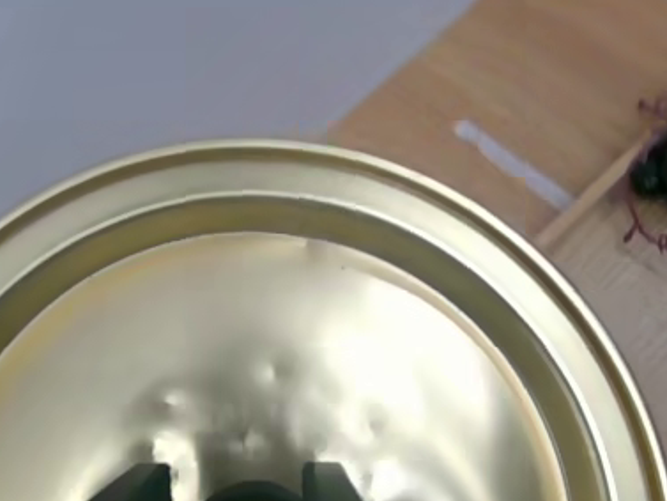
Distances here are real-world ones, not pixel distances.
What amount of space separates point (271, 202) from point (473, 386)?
62mm

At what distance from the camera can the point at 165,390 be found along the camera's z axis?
154 mm

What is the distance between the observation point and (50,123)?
0.49 metres

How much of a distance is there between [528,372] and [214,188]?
8.1cm

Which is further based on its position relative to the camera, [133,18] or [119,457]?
[133,18]

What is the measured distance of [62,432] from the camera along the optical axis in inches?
5.95

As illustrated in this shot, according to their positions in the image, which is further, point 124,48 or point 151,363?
point 124,48

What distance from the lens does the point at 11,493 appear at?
147 mm

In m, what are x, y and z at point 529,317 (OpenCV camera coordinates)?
(0.043, 0.015, 0.150)

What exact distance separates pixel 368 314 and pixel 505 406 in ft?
0.12

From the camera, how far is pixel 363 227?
0.522 feet

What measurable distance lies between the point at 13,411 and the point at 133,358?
0.098 feet

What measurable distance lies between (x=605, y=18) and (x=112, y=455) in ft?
1.41

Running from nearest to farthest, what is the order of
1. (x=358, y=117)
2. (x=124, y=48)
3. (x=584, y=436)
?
(x=584, y=436)
(x=358, y=117)
(x=124, y=48)

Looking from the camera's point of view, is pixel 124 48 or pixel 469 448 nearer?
pixel 469 448

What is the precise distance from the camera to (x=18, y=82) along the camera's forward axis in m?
0.51

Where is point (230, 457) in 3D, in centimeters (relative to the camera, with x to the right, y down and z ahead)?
(-2.3, 4.6, 15.0)

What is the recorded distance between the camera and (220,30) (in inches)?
19.66

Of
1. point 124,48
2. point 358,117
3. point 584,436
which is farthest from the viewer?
point 124,48

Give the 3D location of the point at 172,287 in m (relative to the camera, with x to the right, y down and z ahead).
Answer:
(-0.038, 0.009, 0.160)

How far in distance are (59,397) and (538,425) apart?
0.356 feet

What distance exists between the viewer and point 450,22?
1.562 feet

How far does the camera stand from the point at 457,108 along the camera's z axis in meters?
0.45
